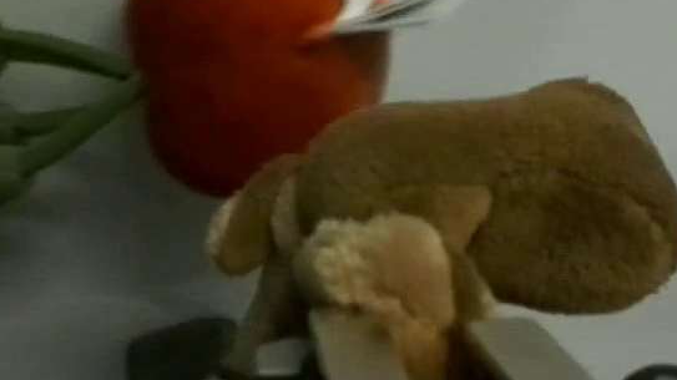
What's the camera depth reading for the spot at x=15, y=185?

9.4 inches

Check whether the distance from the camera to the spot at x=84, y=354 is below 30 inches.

Yes

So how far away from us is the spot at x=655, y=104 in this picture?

13.5 inches

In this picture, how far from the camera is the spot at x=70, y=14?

10.8 inches

